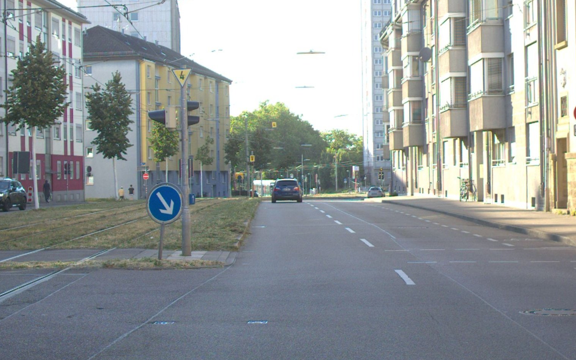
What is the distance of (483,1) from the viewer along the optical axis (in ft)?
175

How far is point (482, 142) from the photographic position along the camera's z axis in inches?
2327

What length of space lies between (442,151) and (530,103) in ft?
91.6

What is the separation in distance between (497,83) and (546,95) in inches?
229

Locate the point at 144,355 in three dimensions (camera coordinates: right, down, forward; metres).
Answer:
(-1.16, 1.42, 10.63)

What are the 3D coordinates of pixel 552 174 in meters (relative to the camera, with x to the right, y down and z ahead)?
(8.74, -0.17, 43.08)

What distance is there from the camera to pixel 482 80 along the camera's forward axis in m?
59.4

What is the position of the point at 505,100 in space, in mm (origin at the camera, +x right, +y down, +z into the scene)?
(8381, -3062, 50195)

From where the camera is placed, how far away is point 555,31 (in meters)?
42.6

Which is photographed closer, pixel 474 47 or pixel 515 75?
pixel 515 75

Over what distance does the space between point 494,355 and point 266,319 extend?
314 cm

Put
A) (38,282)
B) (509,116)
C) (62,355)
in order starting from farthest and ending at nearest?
1. (509,116)
2. (38,282)
3. (62,355)

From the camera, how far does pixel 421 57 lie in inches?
3104

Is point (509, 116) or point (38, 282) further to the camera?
point (509, 116)

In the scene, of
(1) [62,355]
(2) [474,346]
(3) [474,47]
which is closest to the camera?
(1) [62,355]

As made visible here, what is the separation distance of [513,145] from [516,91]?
2.56 m

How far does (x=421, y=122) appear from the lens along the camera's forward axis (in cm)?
7884

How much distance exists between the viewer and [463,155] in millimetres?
65982

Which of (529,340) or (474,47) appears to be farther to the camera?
(474,47)

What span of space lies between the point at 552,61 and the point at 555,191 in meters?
4.26

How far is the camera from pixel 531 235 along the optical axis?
31779 mm

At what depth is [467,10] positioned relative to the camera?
59.8 meters

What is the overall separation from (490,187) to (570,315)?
4440 centimetres
